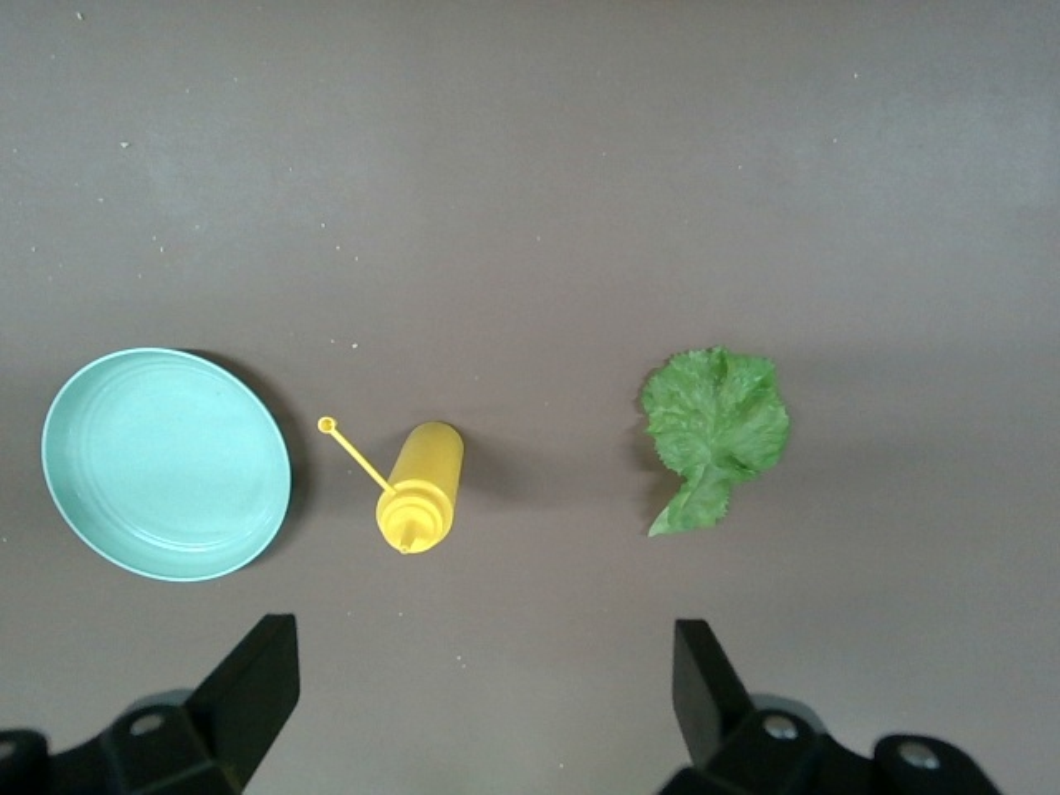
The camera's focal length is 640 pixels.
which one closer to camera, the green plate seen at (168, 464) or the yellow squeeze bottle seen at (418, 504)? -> The yellow squeeze bottle
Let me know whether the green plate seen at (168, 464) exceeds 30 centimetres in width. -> No
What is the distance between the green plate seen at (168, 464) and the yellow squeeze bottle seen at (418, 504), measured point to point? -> 27.7 centimetres
